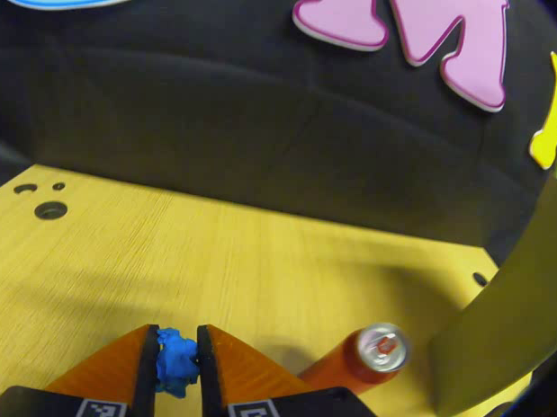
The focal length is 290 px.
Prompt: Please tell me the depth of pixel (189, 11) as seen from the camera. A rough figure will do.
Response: Estimated at 0.24 meters.

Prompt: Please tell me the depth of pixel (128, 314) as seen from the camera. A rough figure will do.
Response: Estimated at 0.26 meters.

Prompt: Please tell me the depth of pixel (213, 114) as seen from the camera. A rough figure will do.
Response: Estimated at 0.35 meters.

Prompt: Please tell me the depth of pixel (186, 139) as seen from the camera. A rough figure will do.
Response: Estimated at 0.37 meters.

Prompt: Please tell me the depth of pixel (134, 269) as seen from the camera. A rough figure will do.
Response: Estimated at 0.32 meters.

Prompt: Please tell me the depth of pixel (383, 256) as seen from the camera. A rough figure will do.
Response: Estimated at 0.52 meters.

